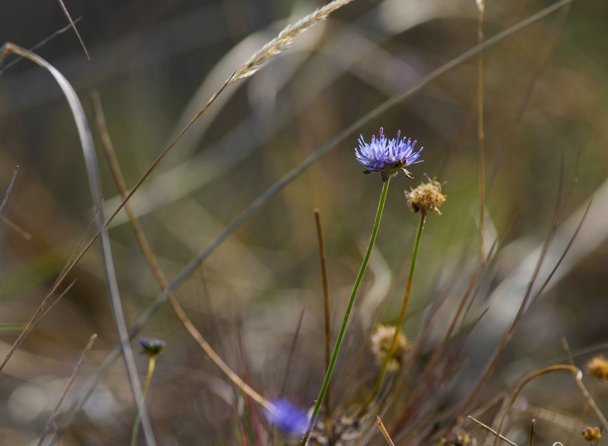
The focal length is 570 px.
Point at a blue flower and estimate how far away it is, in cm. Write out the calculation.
Position in the image: (387, 155)
Edge pixels: (355, 153), (422, 160)
Apparent size = sqrt((422 - 355)^2 + (160 - 153)^2) = 67 px
True size: about 1.9 cm
Distance from the camera = focal length * true size / apparent size = 570 * 1.9 / 67 = 16.2 cm
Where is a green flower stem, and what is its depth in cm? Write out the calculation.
Position in the image: (347, 313)
Edge pixels: (303, 444), (389, 180)
Apparent size = sqrt((389 - 303)^2 + (444 - 180)^2) = 278 px
True size: about 7.6 cm
Distance from the camera = focal length * true size / apparent size = 570 * 7.6 / 278 = 15.6 cm
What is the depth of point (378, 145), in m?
0.167
